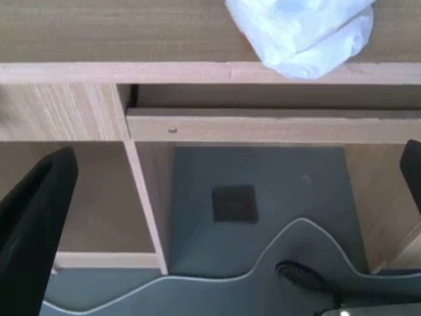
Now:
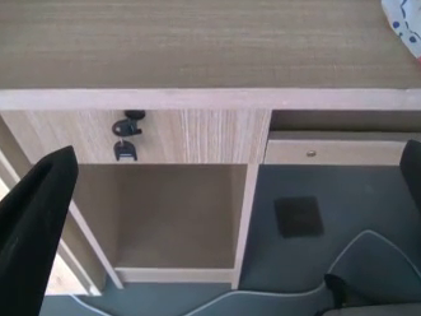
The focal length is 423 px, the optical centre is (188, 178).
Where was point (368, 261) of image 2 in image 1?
[298, 248]
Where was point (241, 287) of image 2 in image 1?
[171, 272]
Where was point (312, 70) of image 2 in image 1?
[142, 45]
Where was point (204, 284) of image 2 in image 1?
[137, 270]
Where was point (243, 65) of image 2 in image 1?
[79, 41]
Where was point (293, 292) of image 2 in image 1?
[223, 277]
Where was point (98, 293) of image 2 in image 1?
hidden
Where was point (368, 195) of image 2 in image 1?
[304, 184]
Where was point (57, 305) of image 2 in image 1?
out of view
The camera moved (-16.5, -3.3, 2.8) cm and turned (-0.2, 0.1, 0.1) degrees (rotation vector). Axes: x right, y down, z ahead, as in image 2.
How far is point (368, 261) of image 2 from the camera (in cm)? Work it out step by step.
Match in image 1: (298, 248)
Lens distortion: small
Without the rotation = (298, 248) rotated by (0.2, -0.1, -0.1) degrees = (297, 246)
Disparity in x = 297 − 368 = -71 px
Pixels from centre = 297 − 188 = 109 px
Depth = (focal length × move right − pixels from centre × move ahead) / disparity = (423 × (-16.5) − 109 × 2.8) / (-71) = (-6979.5 − 305.2) / (-71) = -7284.7 / (-71) = 102.6 cm
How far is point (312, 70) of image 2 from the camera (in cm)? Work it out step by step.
Match in image 1: (142, 45)
Lens distortion: small
Without the rotation = (142, 45) rotated by (0.2, -0.1, -0.1) degrees = (141, 43)
Disparity in x = 141 − 312 = -171 px
Pixels from centre = 141 − 188 = -47 px
Depth = (focal length × move right − pixels from centre × move ahead) / disparity = (423 × (-16.5) − (-47) × 2.8) / (-171) = (-6979.5 − (-131.6)) / (-171) = -6847.9 / (-171) = 40.0 cm
